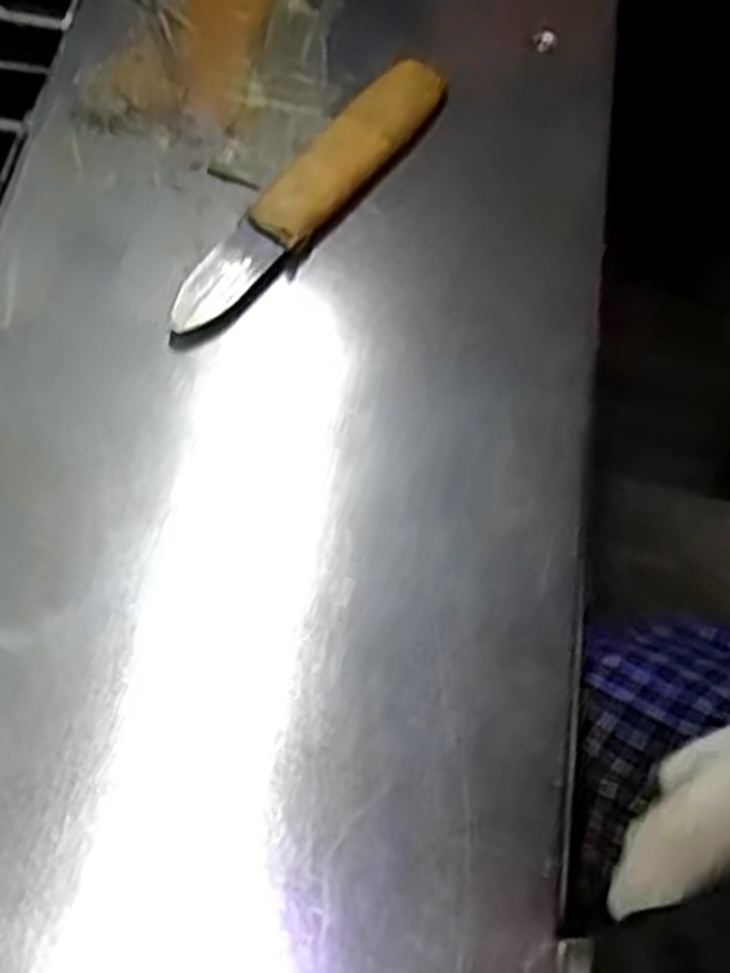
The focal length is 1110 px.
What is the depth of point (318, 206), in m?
0.427
